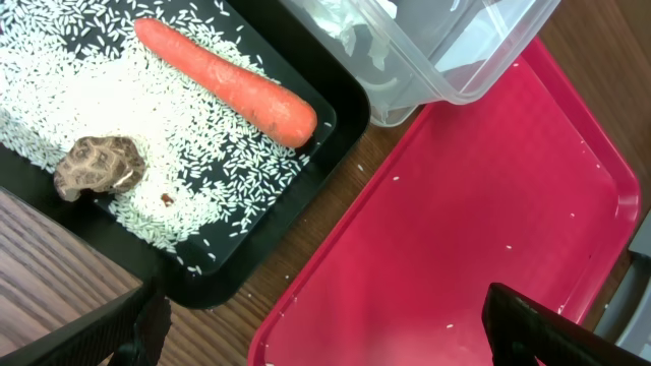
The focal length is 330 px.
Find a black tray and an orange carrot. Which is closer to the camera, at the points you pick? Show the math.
Black tray: at (299, 62), depth ~ 24.7 cm
Orange carrot: at (268, 105), depth ~ 21.8 cm
Compare the depths: 21.8 < 24.7
Closer to the camera: orange carrot
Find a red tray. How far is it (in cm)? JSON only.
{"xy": [507, 207], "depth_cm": 33.4}
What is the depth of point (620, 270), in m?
0.399
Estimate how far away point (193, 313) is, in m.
0.241
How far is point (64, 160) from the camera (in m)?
0.189
